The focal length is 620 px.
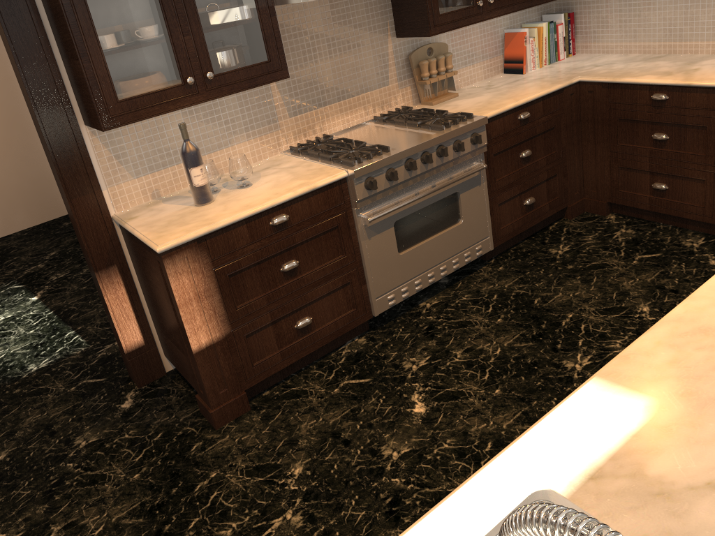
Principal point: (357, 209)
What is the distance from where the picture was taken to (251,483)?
7.91ft

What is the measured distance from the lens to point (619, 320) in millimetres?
2958

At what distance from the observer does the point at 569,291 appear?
129 inches

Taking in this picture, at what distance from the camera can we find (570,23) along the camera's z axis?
4325mm

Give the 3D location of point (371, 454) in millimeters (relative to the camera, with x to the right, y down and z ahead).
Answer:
(54, 969, 2439)

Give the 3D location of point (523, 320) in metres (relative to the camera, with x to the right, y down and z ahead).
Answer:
(0.83, 0.56, 3.10)

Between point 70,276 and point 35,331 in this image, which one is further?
point 70,276

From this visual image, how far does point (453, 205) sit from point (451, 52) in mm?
1148

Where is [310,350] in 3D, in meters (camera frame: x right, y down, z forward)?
(-0.23, 0.68, 2.99)

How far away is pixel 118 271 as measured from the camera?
296cm

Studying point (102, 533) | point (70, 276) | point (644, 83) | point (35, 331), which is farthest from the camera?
point (70, 276)

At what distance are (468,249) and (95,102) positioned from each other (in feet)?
6.83

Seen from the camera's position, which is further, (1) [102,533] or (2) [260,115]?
(2) [260,115]

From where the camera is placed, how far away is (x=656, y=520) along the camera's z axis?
0.97 m

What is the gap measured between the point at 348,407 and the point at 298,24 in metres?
1.96

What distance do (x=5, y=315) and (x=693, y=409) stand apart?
170 inches

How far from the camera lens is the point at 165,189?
9.90 ft

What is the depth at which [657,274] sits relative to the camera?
3.27 meters

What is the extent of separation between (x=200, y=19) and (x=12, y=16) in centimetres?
74

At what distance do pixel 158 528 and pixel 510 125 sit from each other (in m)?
2.63

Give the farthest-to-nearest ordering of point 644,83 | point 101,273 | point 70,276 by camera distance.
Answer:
point 70,276 > point 644,83 > point 101,273

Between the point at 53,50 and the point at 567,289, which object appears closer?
the point at 53,50

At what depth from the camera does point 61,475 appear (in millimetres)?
2641
